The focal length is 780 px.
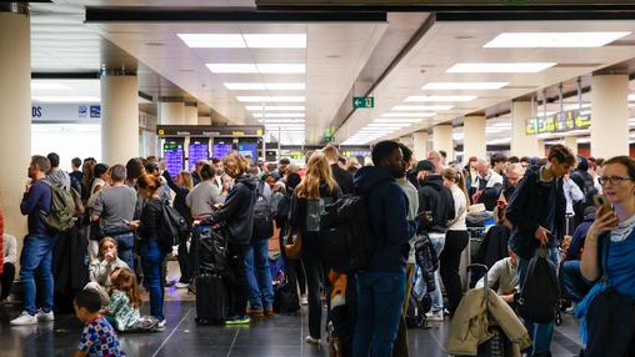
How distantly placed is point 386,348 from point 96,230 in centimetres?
503

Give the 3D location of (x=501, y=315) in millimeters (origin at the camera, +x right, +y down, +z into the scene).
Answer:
(1267, 941, 5336)

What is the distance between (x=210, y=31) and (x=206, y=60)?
3.38m

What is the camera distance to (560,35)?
39.3ft

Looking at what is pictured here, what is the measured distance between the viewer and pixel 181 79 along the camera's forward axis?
1840 centimetres

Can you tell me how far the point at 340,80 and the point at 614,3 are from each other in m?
12.6

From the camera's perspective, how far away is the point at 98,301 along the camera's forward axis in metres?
4.85

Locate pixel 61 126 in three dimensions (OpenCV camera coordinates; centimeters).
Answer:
(-915, -186, 2817)

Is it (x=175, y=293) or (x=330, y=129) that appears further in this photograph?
(x=330, y=129)

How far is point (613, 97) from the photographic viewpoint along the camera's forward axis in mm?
17942

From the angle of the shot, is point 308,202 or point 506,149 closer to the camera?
point 308,202

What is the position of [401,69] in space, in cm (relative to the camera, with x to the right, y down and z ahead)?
(178, -231, 1642)

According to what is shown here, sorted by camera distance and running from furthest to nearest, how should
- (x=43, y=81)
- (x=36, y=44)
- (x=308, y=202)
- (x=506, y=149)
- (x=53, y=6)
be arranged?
(x=506, y=149), (x=43, y=81), (x=36, y=44), (x=53, y=6), (x=308, y=202)

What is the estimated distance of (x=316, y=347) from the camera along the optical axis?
25.1ft

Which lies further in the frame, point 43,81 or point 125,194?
point 43,81

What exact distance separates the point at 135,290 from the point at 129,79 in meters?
9.47

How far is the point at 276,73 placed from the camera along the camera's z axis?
1701 centimetres

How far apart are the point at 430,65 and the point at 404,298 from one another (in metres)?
10.6

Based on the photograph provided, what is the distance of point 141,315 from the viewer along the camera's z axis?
9.30 metres

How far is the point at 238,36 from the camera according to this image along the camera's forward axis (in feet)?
39.6

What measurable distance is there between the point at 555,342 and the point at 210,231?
3.94 m

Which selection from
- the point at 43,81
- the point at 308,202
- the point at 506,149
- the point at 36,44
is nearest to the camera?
the point at 308,202

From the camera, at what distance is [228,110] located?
28.7 m
